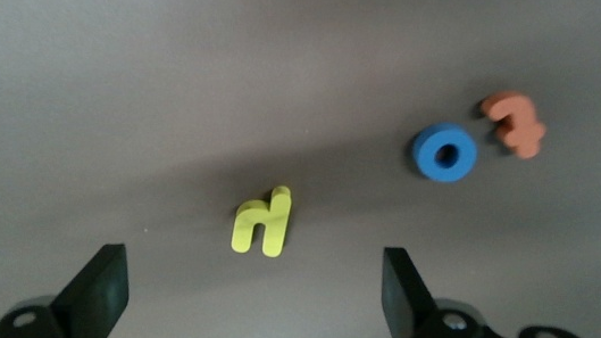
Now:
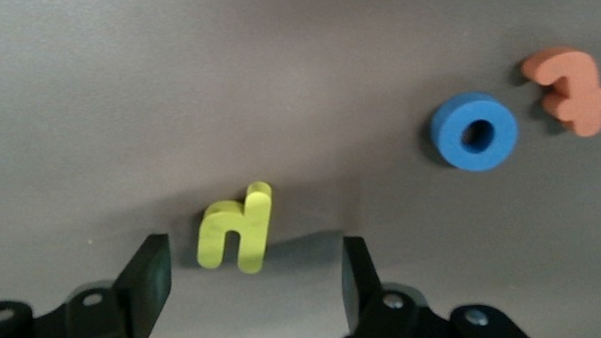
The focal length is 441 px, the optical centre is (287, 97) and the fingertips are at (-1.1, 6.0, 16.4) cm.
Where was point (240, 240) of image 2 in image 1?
[265, 230]
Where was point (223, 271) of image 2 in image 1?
[250, 254]
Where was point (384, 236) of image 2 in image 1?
[377, 229]
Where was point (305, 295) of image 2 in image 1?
[314, 273]
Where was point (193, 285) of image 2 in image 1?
[224, 262]
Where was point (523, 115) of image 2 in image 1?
[480, 141]
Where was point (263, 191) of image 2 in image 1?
[285, 193]
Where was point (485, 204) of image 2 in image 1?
[452, 207]
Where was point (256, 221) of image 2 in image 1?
[278, 216]
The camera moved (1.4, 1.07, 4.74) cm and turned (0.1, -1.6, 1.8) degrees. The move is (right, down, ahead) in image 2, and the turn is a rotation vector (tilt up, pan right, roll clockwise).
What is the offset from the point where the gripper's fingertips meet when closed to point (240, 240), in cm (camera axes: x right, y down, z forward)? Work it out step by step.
In image 1: (265, 230)
Lens distortion: small
With the camera's turn undone = (265, 230) rotated by (-0.1, 1.6, -1.8) degrees = (282, 231)
Disparity in x = 282 - 240 = 42 px
Pixels from centre = 282 - 287 = -5 px
Depth = (focal length × move right - pixels from centre × move ahead) / disparity = (441 × 1.4 - (-5) × 4.74) / 42 = (617.4 - (-23.7)) / 42 = 641.1 / 42 = 15.3 cm
Right of the camera = (x - centre x) × depth / focal length = (240 - 287) × 15.3 / 441 = -1.6 cm
Down from the camera = (y - centre y) × depth / focal length = (240 - 97) × 15.3 / 441 = 5.0 cm
Offset = (right, down, depth) - fingertips = (-1.6, 5.0, 15.3) - (-1.1, 6.0, 16.4) = (-0.5, -1.0, -1.1) cm
Would closing now pinch that exact spot? maybe
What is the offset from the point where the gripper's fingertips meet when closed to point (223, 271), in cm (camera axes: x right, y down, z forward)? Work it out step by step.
In image 1: (250, 254)
Lens distortion: small
With the camera's turn undone = (250, 254) rotated by (-0.1, 1.6, -1.8) degrees = (267, 255)
Disparity in x = 267 - 223 = 44 px
Pixels from centre = 267 - 287 = -20 px
Depth = (focal length × move right - pixels from centre × move ahead) / disparity = (441 × 1.4 - (-20) × 4.74) / 44 = (617.4 - (-94.8)) / 44 = 712.2 / 44 = 16.2 cm
Right of the camera = (x - centre x) × depth / focal length = (223 - 287) × 16.2 / 441 = -2.4 cm
Down from the camera = (y - centre y) × depth / focal length = (271 - 97) × 16.2 / 441 = 6.4 cm
Offset = (right, down, depth) - fingertips = (-2.4, 6.4, 16.2) - (-1.1, 6.0, 16.4) = (-1.3, 0.4, -0.2) cm
Would closing now pinch that exact spot? yes
